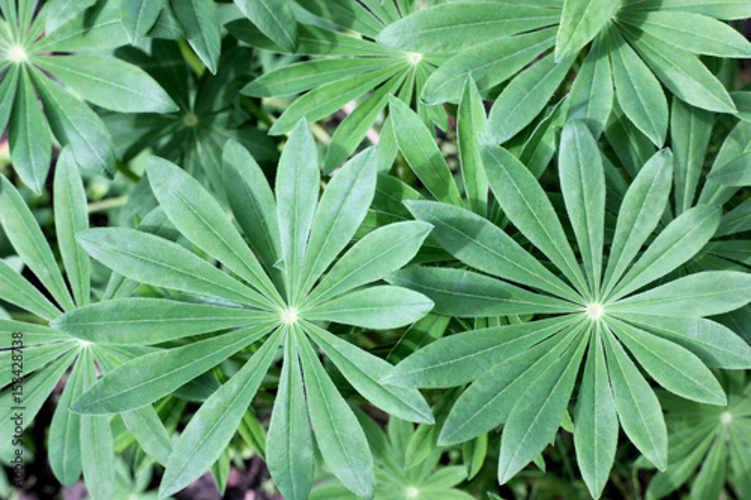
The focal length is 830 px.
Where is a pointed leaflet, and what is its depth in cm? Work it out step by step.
Position in the image: (150, 320)
Endpoints: (53, 325), (272, 316)
Size in the image = sqrt((272 - 53)^2 + (325 - 316)^2) = 219 px
Real size ≈ 8.2 cm
Depth = focal length * real size / size in the image = 830 * 8.2 / 219 = 31.1 cm
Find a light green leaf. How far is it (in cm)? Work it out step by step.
Position in the image: (164, 265)
Endpoints: (78, 234), (272, 305)
Size in the image = sqrt((272 - 78)^2 + (305 - 234)^2) = 207 px
Real size ≈ 7.8 cm
Depth = focal length * real size / size in the image = 830 * 7.8 / 207 = 31.3 cm
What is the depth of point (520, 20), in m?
0.34
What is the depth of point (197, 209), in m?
0.32
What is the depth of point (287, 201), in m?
0.32
